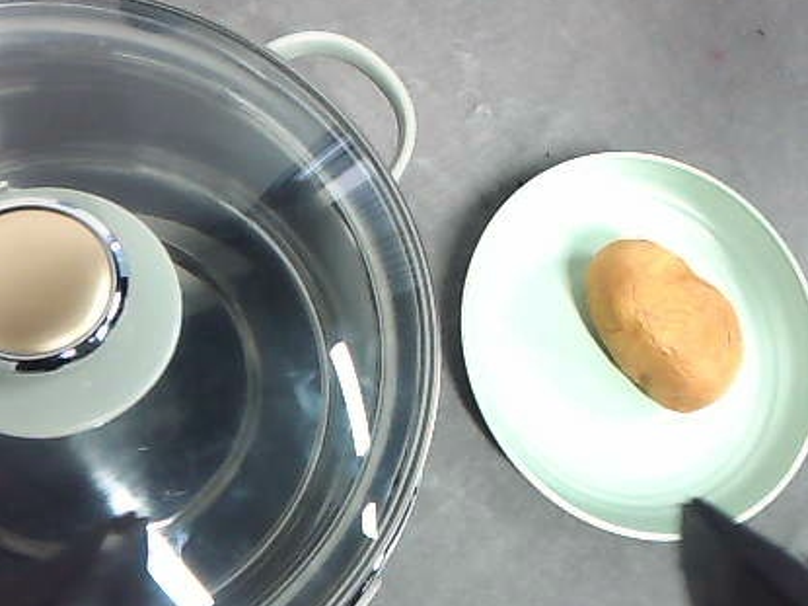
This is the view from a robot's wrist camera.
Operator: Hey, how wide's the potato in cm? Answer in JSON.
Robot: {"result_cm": 5.9}
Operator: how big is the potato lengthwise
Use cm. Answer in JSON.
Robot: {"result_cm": 9.3}
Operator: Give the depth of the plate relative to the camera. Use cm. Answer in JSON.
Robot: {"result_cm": 45.8}
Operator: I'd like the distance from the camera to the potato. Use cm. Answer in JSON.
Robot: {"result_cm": 43.3}
